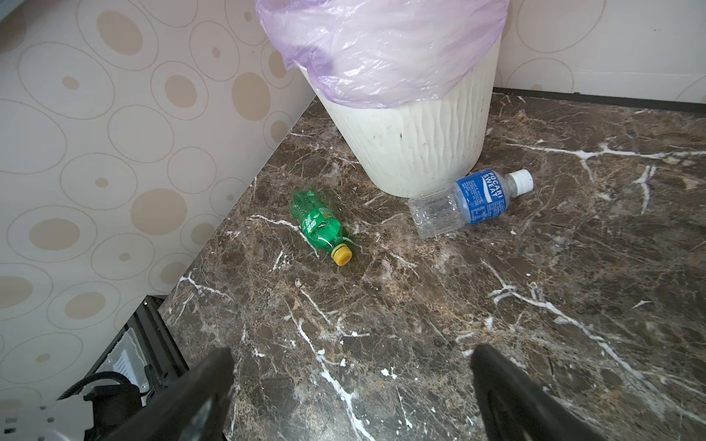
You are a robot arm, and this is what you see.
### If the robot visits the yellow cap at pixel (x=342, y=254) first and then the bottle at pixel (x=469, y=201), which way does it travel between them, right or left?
Right

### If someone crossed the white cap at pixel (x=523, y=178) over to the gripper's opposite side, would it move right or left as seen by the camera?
Left

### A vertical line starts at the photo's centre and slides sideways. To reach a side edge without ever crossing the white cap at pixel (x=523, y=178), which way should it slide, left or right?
Left

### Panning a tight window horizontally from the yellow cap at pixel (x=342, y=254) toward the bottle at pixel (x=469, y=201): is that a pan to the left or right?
Right

